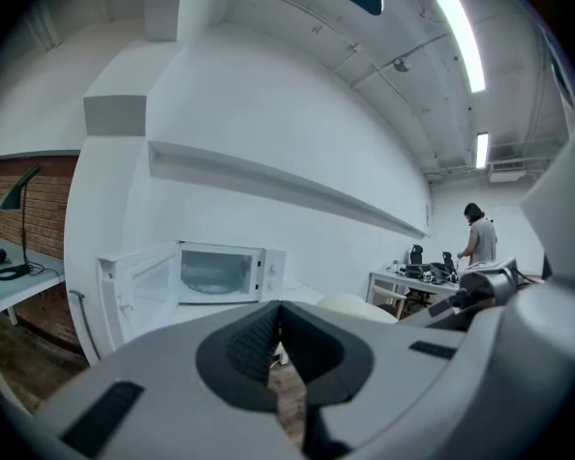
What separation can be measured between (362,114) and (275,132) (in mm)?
1436

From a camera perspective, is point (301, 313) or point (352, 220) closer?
point (301, 313)

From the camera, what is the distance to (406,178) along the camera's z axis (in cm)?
205.6

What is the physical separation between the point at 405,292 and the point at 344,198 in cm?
277.8

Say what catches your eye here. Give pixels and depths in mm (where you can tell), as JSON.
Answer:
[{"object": "person", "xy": [478, 239]}, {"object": "microwave", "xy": [221, 273], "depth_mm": 744}, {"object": "plate", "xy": [355, 306]}]

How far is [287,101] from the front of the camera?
2.959 ft

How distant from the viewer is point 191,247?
47.4 centimetres

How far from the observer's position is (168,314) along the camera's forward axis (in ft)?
1.086

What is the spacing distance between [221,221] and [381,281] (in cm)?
206.4

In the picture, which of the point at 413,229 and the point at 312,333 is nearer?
the point at 312,333

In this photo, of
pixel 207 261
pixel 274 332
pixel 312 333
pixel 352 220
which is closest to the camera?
pixel 312 333

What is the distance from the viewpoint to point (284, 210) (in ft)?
3.468

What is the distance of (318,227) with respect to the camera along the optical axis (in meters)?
1.219

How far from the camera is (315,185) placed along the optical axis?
1.067 m

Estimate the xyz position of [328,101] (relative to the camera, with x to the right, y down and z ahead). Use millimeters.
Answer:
(410, -1253, 1133)

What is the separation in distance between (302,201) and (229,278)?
0.768 metres

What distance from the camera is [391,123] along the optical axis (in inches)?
73.86

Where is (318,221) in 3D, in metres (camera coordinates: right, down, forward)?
(0.266, -0.070, 1.220)
